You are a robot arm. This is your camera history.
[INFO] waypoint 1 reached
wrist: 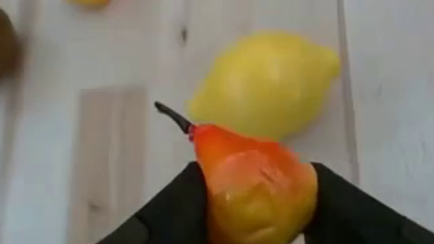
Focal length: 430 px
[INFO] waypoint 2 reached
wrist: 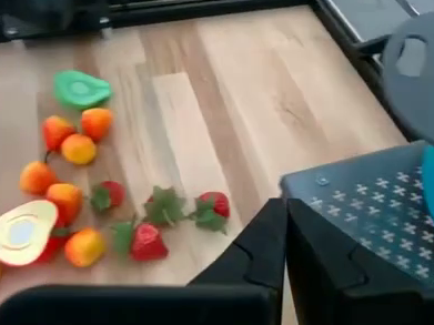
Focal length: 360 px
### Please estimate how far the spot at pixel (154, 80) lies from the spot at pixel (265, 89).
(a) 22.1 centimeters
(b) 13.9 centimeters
b

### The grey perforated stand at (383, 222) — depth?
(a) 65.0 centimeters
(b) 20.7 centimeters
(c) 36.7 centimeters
b

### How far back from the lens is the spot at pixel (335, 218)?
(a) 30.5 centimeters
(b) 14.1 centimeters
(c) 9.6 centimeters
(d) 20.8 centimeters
d

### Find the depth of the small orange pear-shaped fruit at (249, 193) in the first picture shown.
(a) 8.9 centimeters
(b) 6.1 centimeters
a

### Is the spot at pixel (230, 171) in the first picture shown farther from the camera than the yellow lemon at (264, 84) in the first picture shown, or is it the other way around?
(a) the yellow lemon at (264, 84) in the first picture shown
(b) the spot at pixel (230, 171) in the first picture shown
a

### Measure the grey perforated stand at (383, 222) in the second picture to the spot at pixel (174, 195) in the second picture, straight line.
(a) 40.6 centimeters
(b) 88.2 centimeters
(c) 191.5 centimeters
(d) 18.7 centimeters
d

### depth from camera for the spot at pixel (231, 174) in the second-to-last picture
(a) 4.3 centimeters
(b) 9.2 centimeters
b

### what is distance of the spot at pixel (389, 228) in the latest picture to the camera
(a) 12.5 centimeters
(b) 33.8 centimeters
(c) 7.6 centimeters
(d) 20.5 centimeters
d

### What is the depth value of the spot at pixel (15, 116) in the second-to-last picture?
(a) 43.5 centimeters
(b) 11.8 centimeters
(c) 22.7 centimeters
c

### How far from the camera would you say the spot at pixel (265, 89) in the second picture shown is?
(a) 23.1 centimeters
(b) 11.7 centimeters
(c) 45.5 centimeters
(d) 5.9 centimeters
c

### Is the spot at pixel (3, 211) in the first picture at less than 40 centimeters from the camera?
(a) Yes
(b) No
a

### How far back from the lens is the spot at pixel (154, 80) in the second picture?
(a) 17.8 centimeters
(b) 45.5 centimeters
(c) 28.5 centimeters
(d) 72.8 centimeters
b

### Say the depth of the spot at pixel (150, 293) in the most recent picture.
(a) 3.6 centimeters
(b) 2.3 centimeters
a

